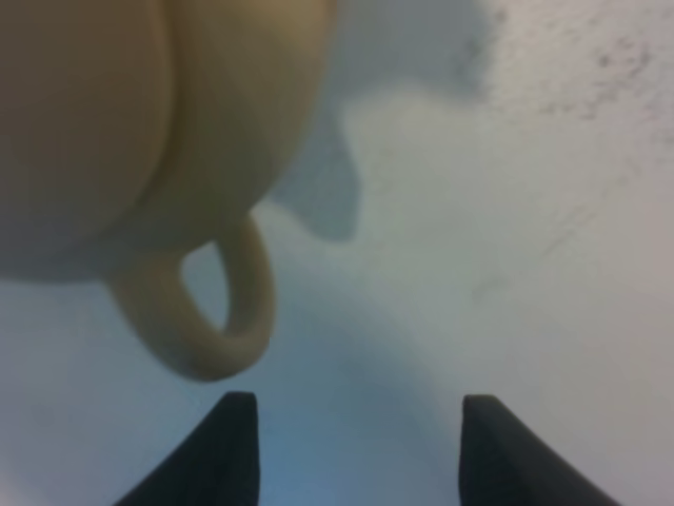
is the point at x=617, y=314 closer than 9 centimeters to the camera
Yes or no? no
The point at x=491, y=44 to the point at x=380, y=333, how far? 9.2 centimeters
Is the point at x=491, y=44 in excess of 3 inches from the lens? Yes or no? yes
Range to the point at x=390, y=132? 15.9 centimeters
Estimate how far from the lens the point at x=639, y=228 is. 17.3 centimeters
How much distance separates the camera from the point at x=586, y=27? 14.4 centimeters
